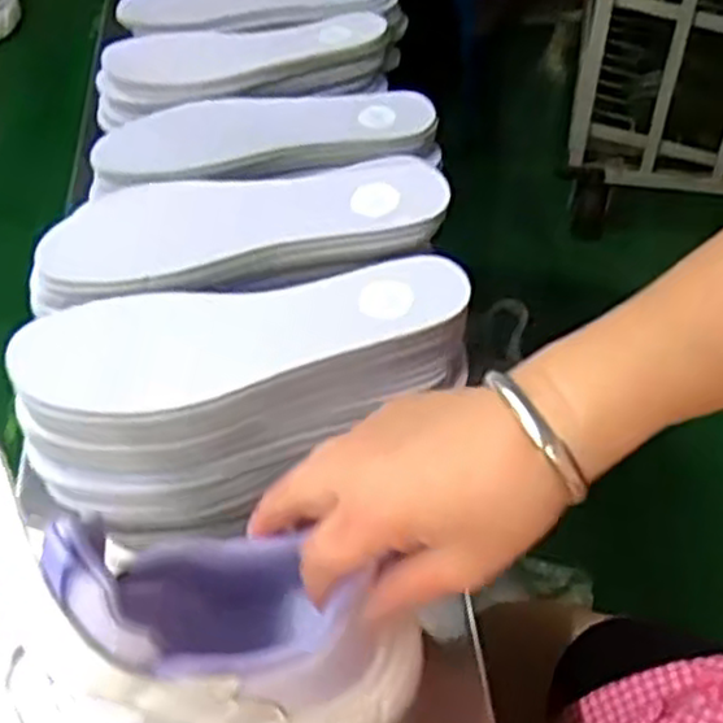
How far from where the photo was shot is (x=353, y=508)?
0.304 metres

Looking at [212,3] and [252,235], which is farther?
[212,3]

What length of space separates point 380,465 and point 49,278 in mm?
239

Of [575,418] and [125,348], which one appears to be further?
[125,348]

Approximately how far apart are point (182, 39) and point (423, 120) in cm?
20.8

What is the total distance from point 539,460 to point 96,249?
276 mm

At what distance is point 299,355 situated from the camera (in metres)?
0.540

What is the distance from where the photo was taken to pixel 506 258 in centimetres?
176.8

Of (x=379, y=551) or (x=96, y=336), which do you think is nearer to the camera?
(x=379, y=551)

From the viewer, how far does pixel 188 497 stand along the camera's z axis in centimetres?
45.4

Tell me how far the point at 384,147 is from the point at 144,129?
0.193m

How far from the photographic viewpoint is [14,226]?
62.8 centimetres

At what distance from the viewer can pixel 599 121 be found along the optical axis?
164.9cm

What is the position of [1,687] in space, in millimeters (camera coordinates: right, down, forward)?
(-139, 126, 335)

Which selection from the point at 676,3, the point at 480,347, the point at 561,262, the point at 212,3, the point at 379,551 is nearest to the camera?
the point at 379,551

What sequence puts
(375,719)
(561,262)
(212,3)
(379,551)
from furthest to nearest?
1. (561,262)
2. (212,3)
3. (375,719)
4. (379,551)

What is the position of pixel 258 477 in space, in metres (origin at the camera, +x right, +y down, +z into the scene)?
(-0.053, 0.060, 0.456)

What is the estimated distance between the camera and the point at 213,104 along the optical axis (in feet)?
2.190

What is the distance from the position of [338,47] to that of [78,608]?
0.518 meters

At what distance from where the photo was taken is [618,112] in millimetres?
1642

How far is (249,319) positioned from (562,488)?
0.873 feet

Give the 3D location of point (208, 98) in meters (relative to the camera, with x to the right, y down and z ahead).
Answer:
(-0.115, -0.197, 0.670)

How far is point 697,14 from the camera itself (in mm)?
1449
